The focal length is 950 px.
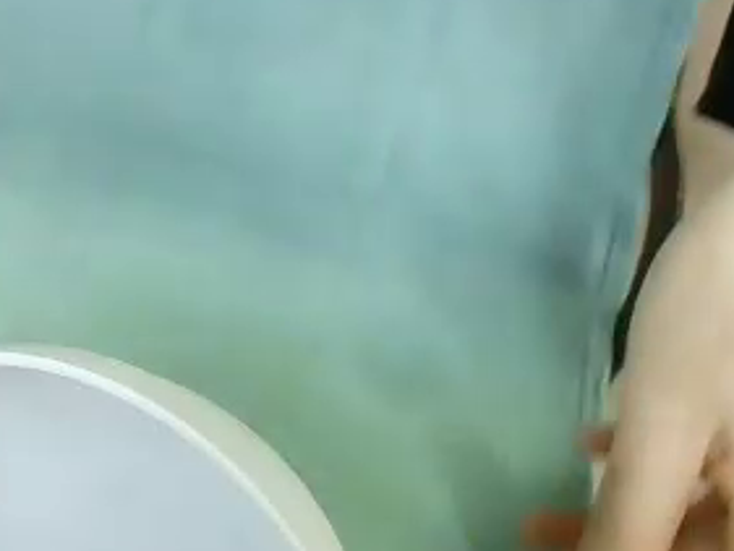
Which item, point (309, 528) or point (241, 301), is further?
point (241, 301)

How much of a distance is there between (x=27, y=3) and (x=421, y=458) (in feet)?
0.832

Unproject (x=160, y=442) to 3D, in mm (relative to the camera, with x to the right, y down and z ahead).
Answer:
(-32, 26, 145)

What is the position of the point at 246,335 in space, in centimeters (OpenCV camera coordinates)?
(-4.4, 2.2, 34.4)

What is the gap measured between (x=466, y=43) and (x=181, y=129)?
117 mm

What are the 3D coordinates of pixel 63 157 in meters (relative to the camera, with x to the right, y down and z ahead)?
(-0.124, -0.051, 0.378)

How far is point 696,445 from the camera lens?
0.648ft

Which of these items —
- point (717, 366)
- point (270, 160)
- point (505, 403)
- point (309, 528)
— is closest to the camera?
point (309, 528)

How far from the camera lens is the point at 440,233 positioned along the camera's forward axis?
1.175 feet

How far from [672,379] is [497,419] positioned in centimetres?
13.5

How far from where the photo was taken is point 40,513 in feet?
0.507

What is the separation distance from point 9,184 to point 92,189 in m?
0.038

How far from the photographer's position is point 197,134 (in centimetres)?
37.2

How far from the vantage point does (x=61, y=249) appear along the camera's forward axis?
1.190ft

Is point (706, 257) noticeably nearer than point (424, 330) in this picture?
Yes

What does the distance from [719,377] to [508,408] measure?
0.142 m

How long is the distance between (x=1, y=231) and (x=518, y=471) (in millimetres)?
224

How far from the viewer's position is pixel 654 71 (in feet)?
1.117

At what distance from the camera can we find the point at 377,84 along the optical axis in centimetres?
36.4

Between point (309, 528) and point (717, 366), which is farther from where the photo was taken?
point (717, 366)

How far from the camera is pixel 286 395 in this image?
0.329 meters

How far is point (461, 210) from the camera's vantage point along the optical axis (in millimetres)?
357

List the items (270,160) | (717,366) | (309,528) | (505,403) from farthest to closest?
(270,160) → (505,403) → (717,366) → (309,528)
